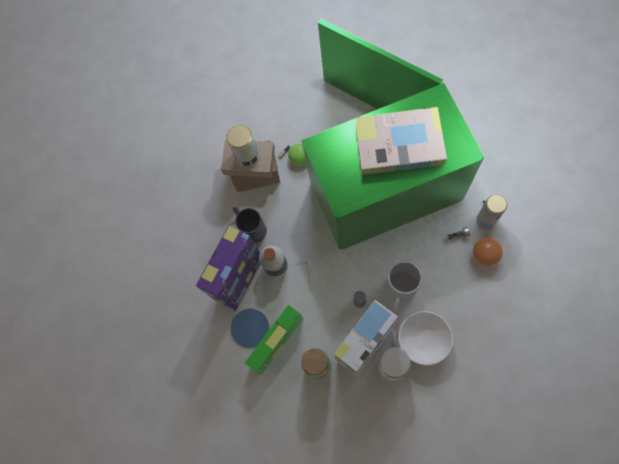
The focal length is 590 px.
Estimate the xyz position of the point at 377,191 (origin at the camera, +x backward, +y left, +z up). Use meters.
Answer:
(-1.364, -0.156, 0.092)

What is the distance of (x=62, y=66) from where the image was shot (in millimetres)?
1871

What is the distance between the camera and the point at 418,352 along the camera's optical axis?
1.524 metres

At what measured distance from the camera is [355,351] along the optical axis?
1324 mm

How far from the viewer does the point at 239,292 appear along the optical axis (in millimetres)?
1553

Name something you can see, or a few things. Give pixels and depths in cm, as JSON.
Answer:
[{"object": "bottle", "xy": [273, 261], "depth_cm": 151.3}, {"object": "box", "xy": [274, 339], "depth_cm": 147.6}, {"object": "bowl", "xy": [426, 337], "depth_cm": 153.4}]

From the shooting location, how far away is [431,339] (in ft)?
5.024

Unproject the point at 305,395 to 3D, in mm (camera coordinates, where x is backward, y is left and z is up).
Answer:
(-1519, 11, -419)

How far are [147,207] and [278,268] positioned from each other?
17.90 inches

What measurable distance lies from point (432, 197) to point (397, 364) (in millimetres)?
422

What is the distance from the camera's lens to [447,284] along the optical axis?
157.3cm

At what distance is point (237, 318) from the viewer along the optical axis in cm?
158.7

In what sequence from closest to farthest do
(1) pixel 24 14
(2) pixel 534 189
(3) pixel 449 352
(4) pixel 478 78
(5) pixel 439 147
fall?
1. (5) pixel 439 147
2. (3) pixel 449 352
3. (2) pixel 534 189
4. (4) pixel 478 78
5. (1) pixel 24 14

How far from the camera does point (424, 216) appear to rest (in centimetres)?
162.7

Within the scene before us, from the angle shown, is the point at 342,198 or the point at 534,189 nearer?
the point at 342,198

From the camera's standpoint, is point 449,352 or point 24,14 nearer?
point 449,352

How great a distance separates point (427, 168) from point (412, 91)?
0.272 metres

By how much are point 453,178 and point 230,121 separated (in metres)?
0.703
